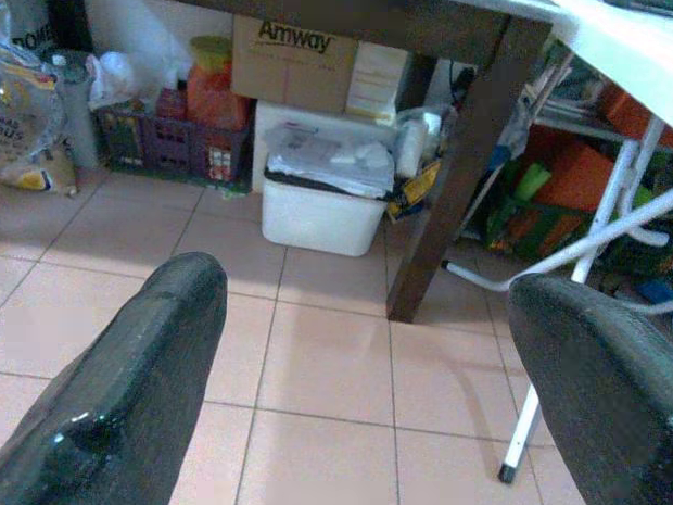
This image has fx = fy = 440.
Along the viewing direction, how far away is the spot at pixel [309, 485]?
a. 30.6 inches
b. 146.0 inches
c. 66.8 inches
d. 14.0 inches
a. 30.6 inches
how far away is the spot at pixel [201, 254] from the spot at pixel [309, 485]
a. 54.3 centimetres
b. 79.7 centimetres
b. 79.7 centimetres
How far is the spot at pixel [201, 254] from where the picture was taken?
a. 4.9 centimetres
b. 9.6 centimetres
b. 9.6 centimetres
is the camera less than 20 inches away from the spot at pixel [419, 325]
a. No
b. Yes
a. No
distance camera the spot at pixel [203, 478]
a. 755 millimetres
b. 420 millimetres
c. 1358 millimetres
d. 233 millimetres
a. 755 millimetres
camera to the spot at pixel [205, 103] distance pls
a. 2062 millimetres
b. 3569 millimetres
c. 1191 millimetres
c. 1191 millimetres
